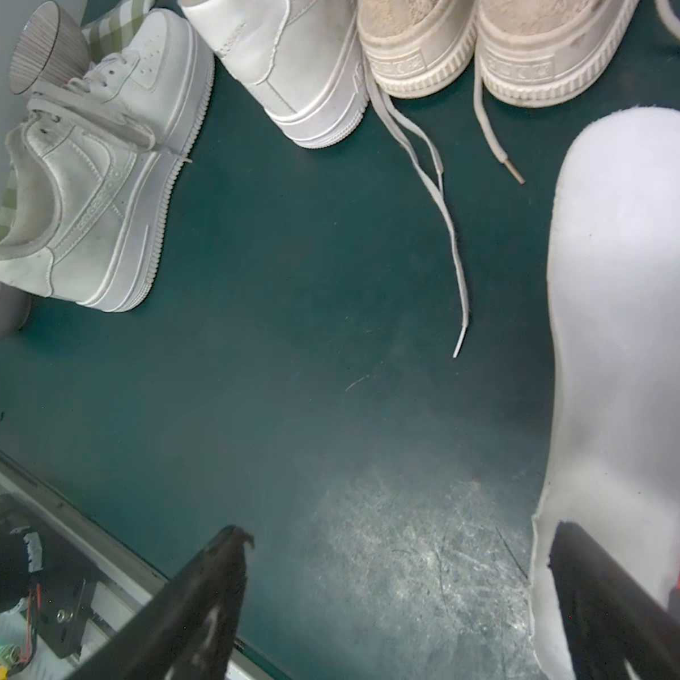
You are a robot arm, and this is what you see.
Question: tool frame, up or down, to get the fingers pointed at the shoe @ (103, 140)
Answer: up

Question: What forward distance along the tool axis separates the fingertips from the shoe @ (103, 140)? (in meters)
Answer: 0.29m

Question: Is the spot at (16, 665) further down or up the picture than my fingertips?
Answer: down

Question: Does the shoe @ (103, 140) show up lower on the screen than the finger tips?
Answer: no

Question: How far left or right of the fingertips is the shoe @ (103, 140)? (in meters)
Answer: 0.24m left

